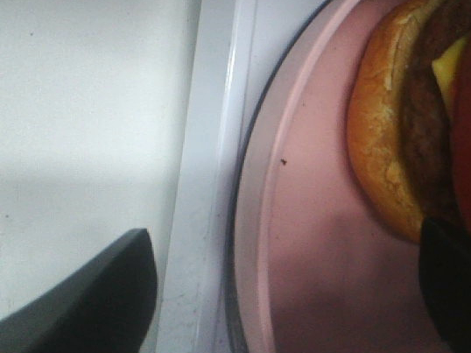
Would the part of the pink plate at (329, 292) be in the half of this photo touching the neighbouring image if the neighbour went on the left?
no
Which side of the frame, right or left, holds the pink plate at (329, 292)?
right
